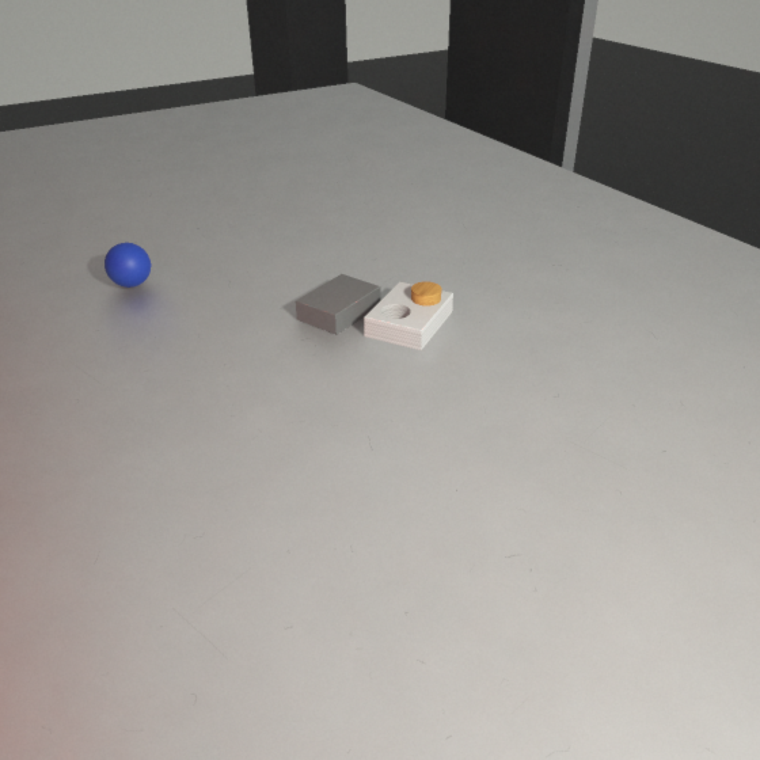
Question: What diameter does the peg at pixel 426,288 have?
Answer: around 0.030 meters

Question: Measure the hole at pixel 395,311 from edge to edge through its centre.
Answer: around 0.029 meters

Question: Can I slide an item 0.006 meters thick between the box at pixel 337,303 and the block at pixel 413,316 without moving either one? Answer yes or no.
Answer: yes

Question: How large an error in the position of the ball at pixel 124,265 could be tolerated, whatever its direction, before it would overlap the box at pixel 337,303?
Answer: around 0.180 meters

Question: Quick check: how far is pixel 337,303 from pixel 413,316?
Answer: around 0.078 meters

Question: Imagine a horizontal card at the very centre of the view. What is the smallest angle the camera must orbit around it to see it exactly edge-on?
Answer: around 35°

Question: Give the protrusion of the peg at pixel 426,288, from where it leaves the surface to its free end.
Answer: around 0.011 meters

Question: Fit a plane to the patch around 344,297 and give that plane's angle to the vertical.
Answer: around 90°

